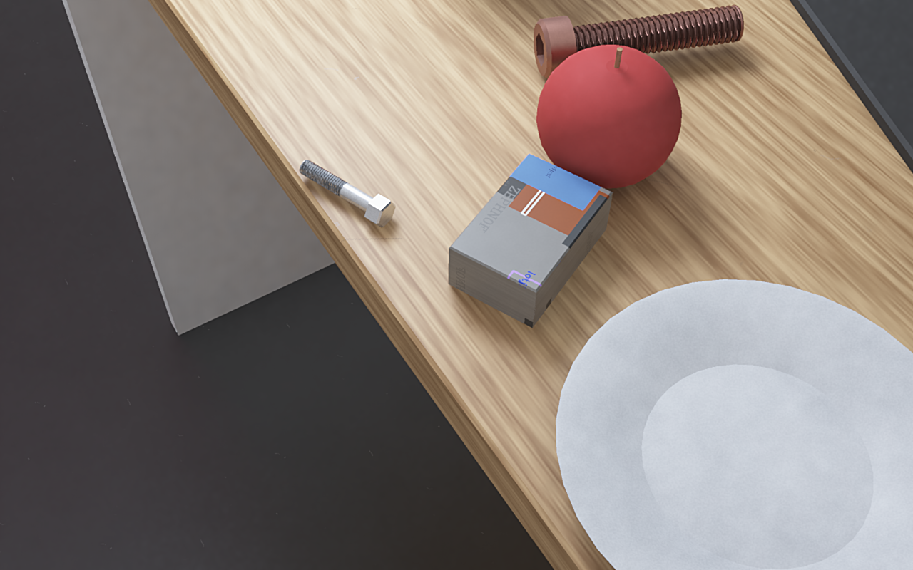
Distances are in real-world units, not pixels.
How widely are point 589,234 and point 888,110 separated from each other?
0.181 meters

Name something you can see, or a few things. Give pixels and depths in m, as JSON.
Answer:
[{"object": "bolt", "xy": [352, 194], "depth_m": 0.519}, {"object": "plate", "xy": [741, 434], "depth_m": 0.449}]

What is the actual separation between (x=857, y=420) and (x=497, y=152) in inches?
8.36

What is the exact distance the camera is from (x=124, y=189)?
1.406 m

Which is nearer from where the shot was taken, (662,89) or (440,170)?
(662,89)

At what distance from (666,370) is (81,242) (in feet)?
3.438

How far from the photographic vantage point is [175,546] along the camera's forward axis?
1.113m

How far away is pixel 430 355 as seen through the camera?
1.560 feet

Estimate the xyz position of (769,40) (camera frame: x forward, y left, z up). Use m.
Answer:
(0.603, -0.171, 0.134)

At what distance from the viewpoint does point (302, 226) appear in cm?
125.6

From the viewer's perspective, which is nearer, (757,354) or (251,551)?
(757,354)

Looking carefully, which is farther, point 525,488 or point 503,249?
point 503,249

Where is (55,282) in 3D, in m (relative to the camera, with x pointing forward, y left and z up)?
(1.315, 0.479, 0.003)

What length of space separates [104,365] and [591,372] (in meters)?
0.913

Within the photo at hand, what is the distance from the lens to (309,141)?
21.76 inches

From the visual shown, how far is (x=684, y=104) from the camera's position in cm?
57.2

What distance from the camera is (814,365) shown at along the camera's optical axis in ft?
1.526

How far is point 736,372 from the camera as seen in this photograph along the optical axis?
467mm
